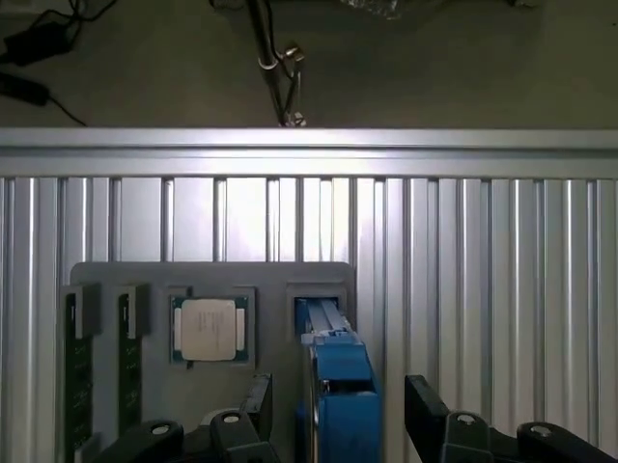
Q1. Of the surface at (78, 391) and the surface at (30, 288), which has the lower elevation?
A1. the surface at (30, 288)

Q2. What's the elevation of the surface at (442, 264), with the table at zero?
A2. 0.0cm

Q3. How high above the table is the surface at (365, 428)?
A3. 16.1cm

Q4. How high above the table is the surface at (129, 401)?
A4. 2.4cm

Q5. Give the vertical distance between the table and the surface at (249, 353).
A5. 1.9cm

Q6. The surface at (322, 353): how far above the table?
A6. 15.8cm

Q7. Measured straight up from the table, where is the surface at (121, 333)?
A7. 3.3cm

